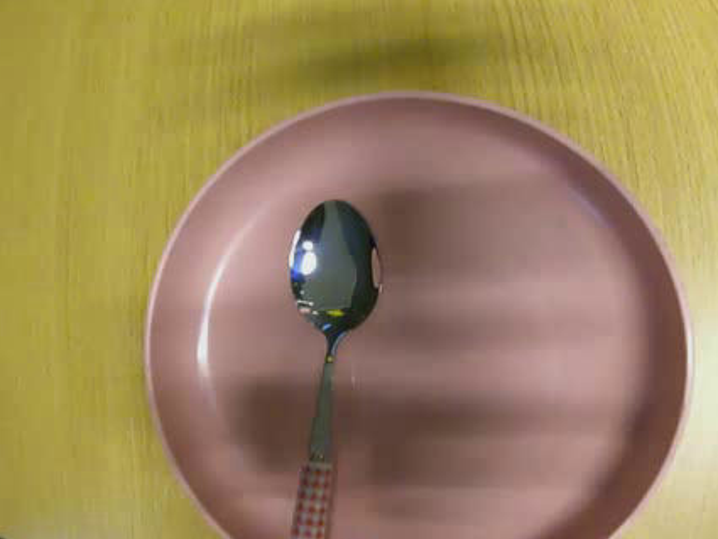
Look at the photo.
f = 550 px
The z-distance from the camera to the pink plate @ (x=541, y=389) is 7.5 in.
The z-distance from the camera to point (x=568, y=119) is 8.1 in.
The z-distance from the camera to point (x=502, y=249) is 7.9 in.
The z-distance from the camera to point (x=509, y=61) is 8.5 in.
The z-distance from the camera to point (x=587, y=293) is 7.4 in.
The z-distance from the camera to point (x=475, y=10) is 8.8 in.
